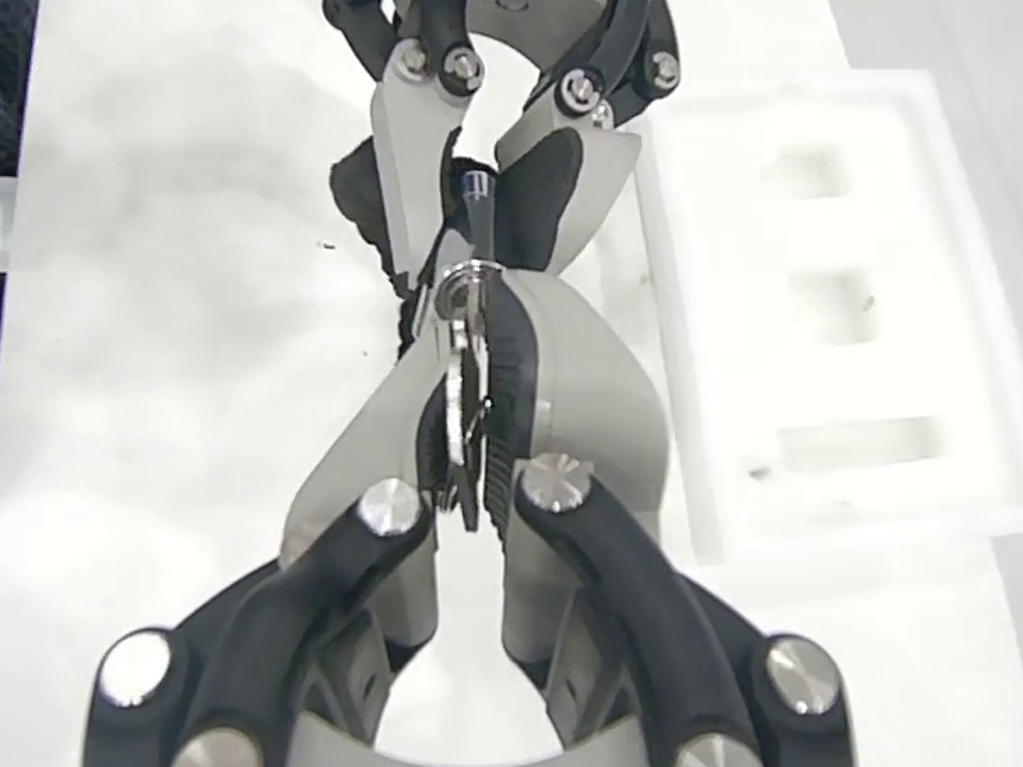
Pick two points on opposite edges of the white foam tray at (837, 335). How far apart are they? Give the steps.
True span ≈ 29.3 cm
Edge pixels: (807, 82), (877, 544)
Span in the image = √((877 - 807)² + (544 - 82)²) = 467 px
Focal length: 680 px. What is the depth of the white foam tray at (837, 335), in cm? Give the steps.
Distance from the camera = focal length × true span / span in the image = 680 × 29.3 / 467 = 42.7 cm
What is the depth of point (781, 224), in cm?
42.0
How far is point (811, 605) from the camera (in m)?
0.39
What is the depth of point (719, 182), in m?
0.42
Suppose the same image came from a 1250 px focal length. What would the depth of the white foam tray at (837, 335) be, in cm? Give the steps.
Distance from the camera = focal length × true span / span in the image = 1250 × 29.3 / 467 = 78.4 cm
